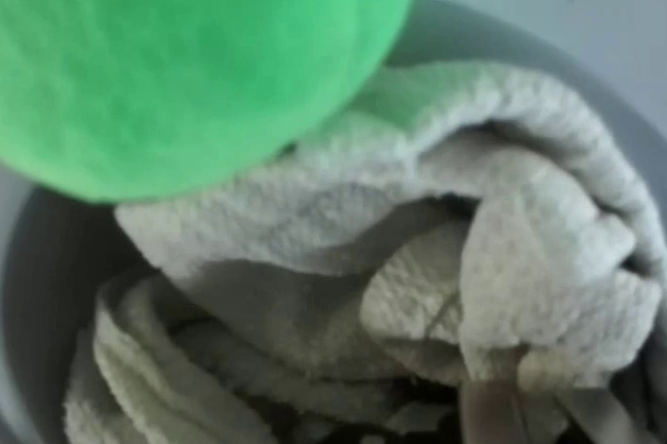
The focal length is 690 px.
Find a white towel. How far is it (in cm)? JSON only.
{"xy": [436, 249], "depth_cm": 11.1}
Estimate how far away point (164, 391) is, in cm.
12.6
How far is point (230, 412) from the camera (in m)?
0.128
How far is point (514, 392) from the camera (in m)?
0.120
